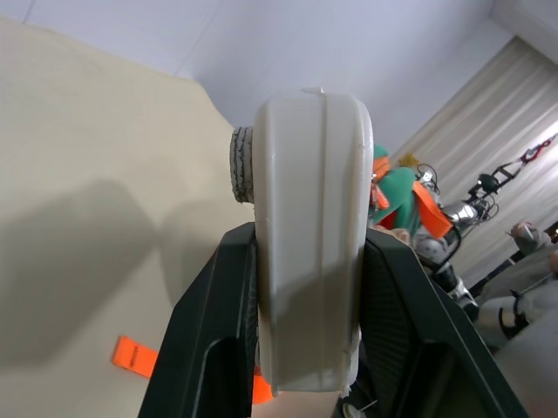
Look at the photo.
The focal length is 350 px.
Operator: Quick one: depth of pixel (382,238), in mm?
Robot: 86 millimeters
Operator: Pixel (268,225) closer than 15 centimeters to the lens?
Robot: yes
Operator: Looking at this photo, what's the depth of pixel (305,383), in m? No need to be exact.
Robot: 0.09 meters
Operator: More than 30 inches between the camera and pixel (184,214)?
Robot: no
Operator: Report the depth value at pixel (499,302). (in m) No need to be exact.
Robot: 0.53 meters
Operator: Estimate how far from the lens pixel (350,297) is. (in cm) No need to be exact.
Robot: 8 centimeters
